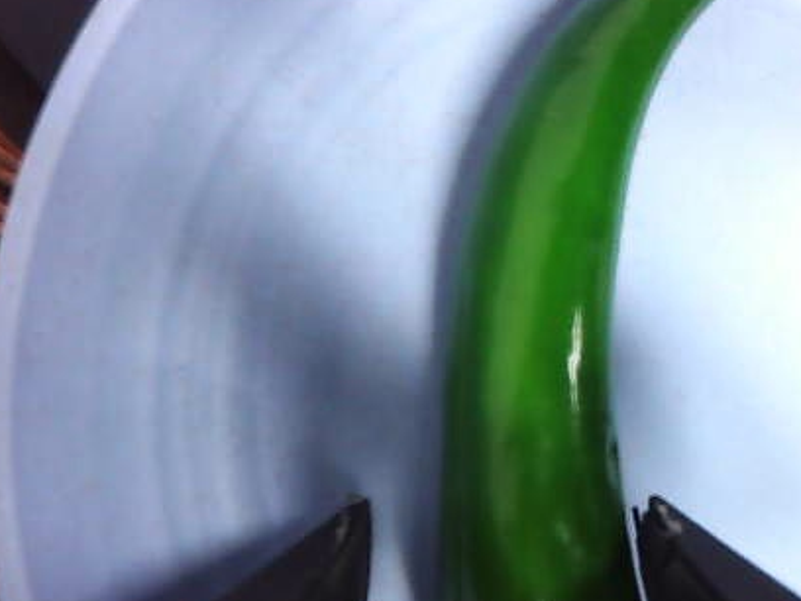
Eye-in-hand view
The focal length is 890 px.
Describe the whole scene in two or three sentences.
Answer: A shiny, curved green object that looks like a chili pepper lies in a pale, round dish or bowl with faint rings on its surface. Two dark gripper tips show at the bottom edge, one on each side of the green object. The picture is somewhat blurry, and a dark area with a bit of reddish brown shows at the left edge.
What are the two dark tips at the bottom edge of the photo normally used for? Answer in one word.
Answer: Gripping
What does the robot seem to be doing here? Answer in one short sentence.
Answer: It seems to be reaching down to grasp an item, or to let go of one.
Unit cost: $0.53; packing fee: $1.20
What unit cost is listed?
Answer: $0.53 per unit
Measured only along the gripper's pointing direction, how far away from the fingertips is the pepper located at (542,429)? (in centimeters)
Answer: Something like 1.0 cm.
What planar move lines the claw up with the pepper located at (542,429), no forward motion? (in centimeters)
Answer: I'd say 0.4 cm to the right and 1.6 cm up.
